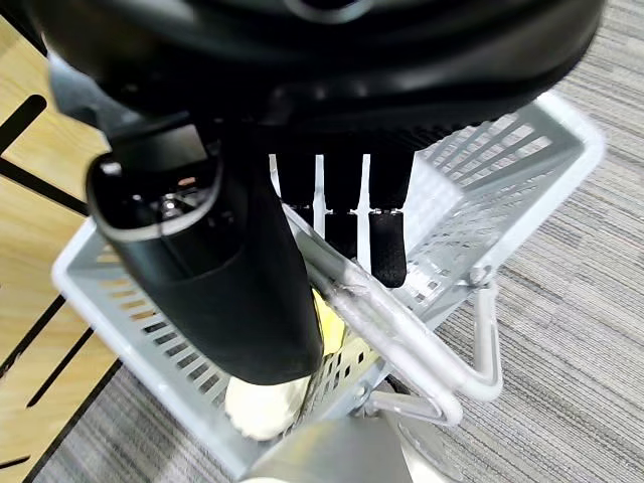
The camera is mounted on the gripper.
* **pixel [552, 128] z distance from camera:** 25.3 cm
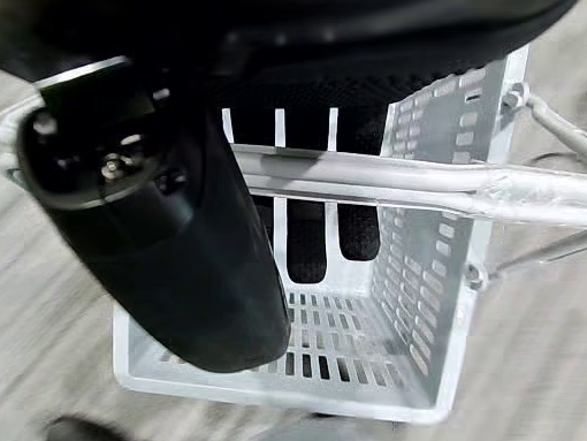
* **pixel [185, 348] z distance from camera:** 9.0 cm
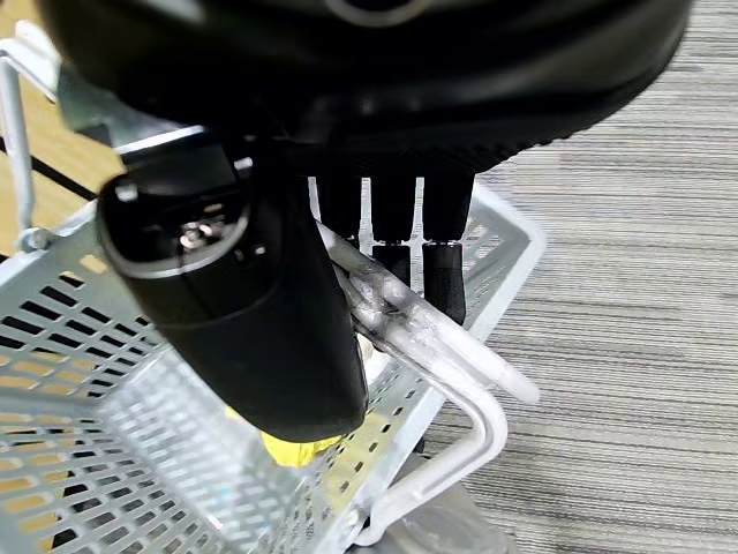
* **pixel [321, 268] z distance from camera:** 6.9 cm
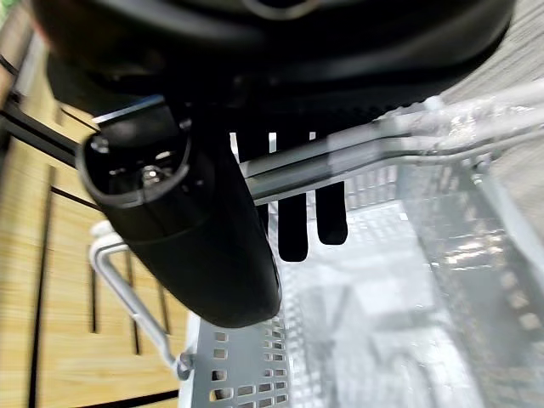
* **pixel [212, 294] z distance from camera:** 7.2 cm
